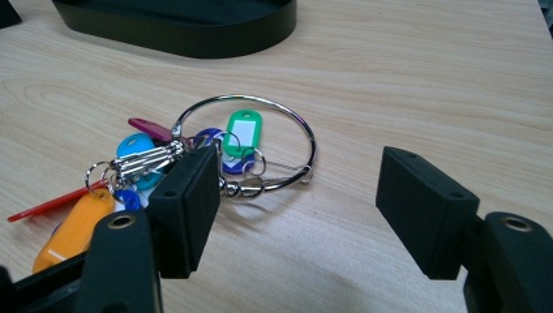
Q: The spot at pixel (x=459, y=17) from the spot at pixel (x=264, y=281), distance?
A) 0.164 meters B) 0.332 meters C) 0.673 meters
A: B)
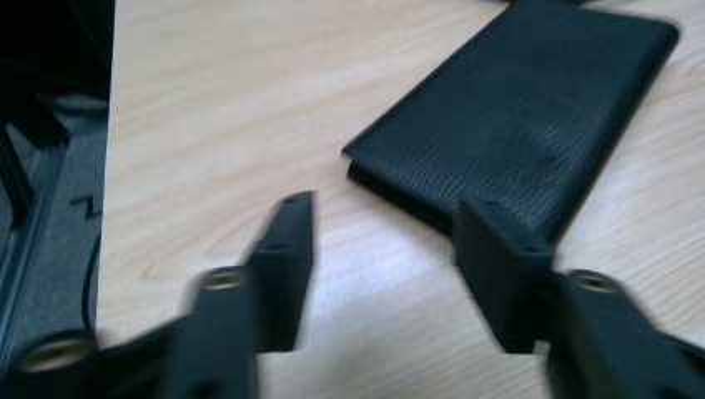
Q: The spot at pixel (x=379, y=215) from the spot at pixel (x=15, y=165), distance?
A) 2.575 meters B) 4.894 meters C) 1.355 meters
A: C)
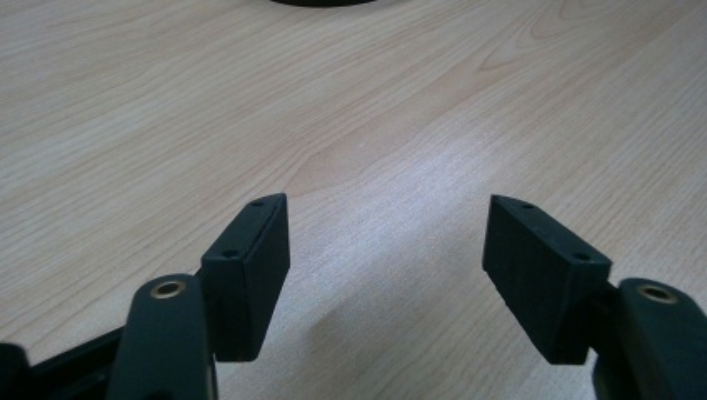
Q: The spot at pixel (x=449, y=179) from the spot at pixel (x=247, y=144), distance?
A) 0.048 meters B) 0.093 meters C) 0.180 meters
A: B)
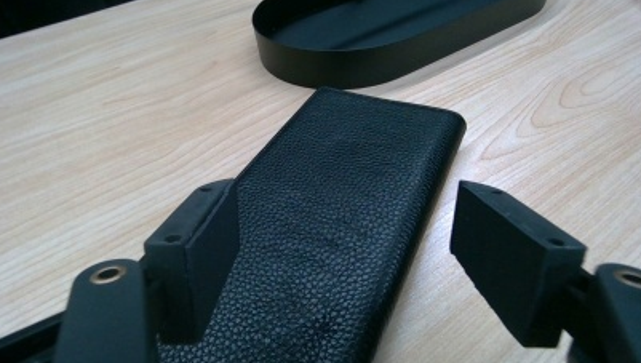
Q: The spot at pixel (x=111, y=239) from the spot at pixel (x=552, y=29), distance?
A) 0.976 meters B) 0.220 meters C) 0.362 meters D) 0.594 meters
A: C)
